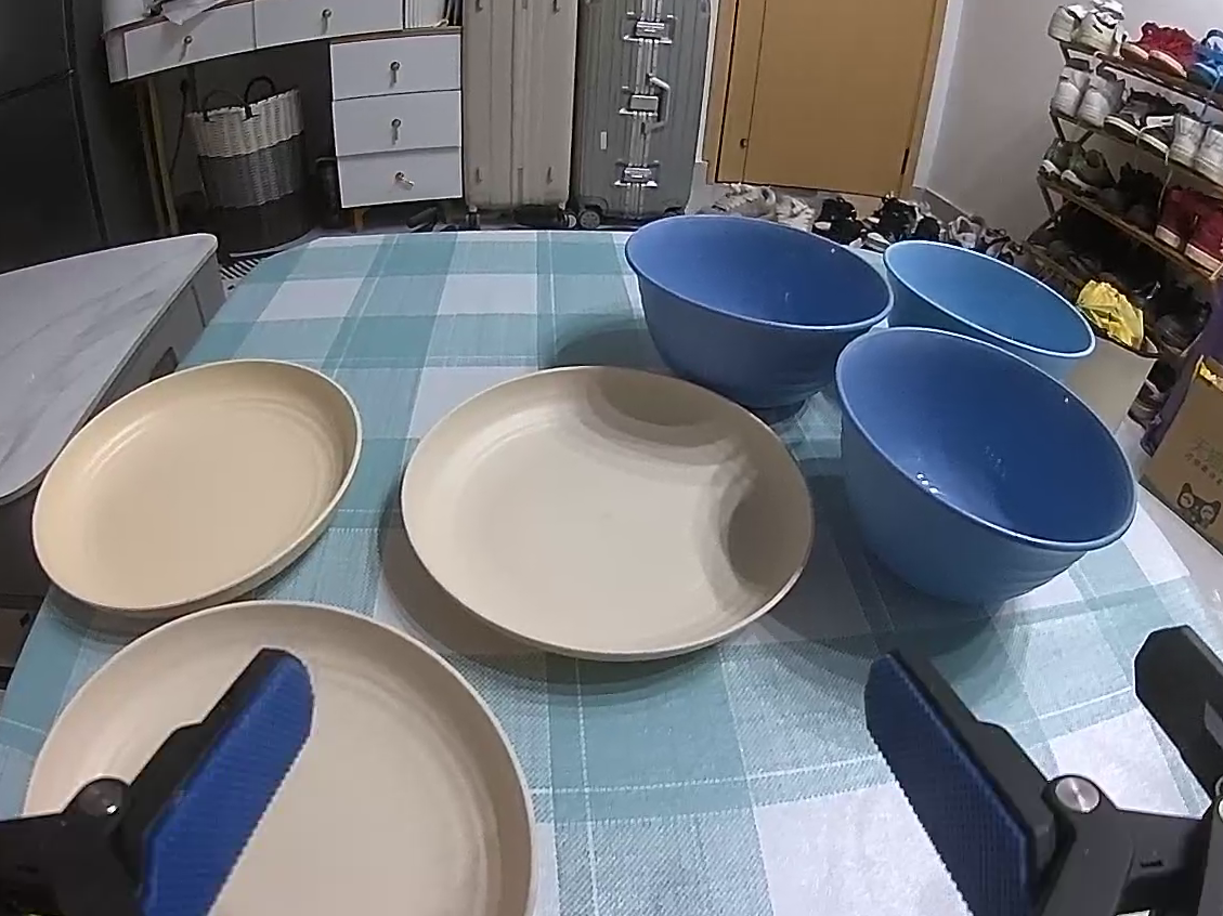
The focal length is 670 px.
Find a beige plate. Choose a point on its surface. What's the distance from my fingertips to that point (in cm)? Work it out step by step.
Where the fingertips would meet: at (589, 632), depth ≈ 13.1 cm
Beige plate: at (598, 509), depth ≈ 33.5 cm
Ahead = object depth - fingertip depth = 33.5 - 13.1 = 20.4 cm
Right of the fingertips ≈ 0.4 cm
Down from the fingertips ≈ -0.9 cm
Straight-line distance = √(ahead² + right² + down²) = √(20.4² + 0.4² + (-0.9)²) = 20.4 cm
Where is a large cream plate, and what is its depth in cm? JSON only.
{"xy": [207, 475], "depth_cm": 33.2}
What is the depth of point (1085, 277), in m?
1.36
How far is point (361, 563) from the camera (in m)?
0.30
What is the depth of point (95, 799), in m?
0.06
